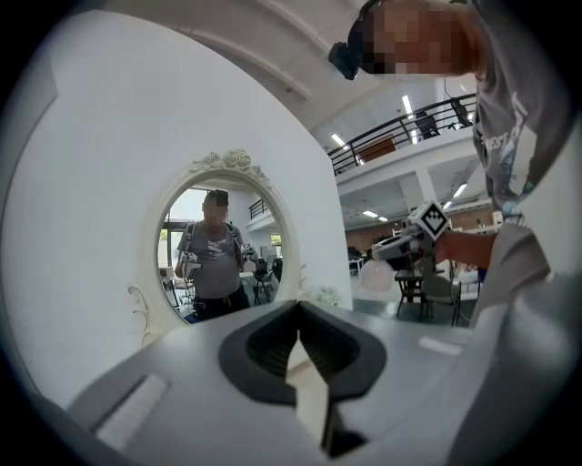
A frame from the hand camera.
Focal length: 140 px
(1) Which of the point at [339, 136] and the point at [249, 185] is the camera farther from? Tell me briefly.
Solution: The farther one is the point at [339, 136].
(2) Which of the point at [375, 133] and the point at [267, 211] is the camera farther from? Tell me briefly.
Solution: The farther one is the point at [375, 133].
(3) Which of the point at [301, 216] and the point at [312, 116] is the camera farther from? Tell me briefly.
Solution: The farther one is the point at [312, 116].
